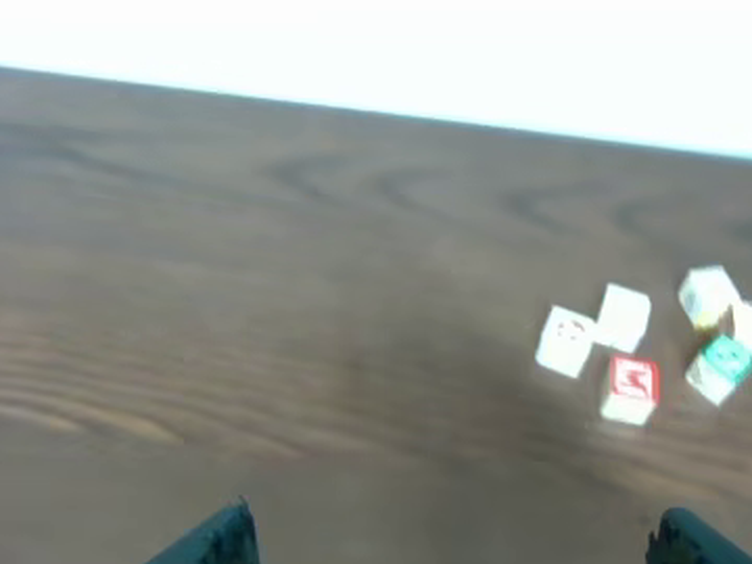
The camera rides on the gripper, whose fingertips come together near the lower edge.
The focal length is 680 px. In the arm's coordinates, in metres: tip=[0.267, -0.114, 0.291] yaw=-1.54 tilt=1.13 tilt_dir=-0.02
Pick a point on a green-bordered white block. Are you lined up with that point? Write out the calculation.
Green-bordered white block: pixel (723, 366)
Spot straight below the gripper: below the image
Error right in the image ≈ 0.213 m
Error up in the image ≈ 0.222 m
Image right, in the arm's axes = (cos(yaw), sin(yaw)) = (cos(-1.54), sin(-1.54)) = (0.031, -1.000)
Image up, in the arm's axes = (-sin(yaw), cos(yaw)) = (1.000, 0.031)
Move = error right × image right + error up × image up = 0.213 × (0.031, -1.000) + 0.222 × (1.000, 0.031) = (0.229, -0.206) m
Goal = tip + move = (0.267, -0.114) + (0.229, -0.206) = (0.496, -0.320) m
Length of the move = √(0.229² + (-0.206)²) = 0.308 m
Lined up (within 0.02 m)? 0.308 ≥ 0.02, so no
